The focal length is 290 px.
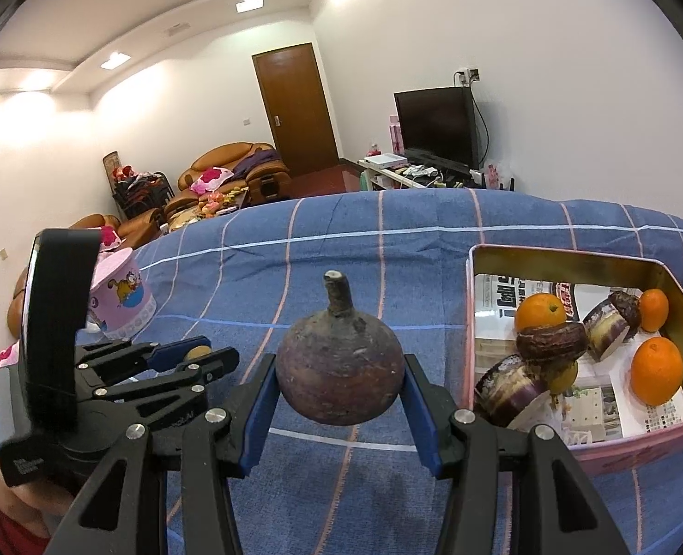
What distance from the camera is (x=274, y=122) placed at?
3666mm

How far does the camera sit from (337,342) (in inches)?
3.66

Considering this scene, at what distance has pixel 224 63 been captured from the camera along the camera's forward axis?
298.0 cm

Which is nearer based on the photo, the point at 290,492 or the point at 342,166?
the point at 290,492

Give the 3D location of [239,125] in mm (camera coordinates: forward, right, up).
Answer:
(3521, -1474, 2232)

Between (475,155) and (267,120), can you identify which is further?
(267,120)

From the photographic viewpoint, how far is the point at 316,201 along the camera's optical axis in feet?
0.95

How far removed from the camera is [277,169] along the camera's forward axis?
9.918 ft

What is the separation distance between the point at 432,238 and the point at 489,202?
0.07 metres

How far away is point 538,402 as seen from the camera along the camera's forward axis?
106mm

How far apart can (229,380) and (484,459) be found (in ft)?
0.61

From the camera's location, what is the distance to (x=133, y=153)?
312.1cm

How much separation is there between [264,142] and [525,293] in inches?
158.65

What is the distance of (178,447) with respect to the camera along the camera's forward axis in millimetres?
60

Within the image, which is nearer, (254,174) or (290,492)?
(290,492)

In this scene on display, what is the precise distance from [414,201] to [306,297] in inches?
5.20

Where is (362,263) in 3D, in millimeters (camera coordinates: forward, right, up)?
(249, 18, 12)
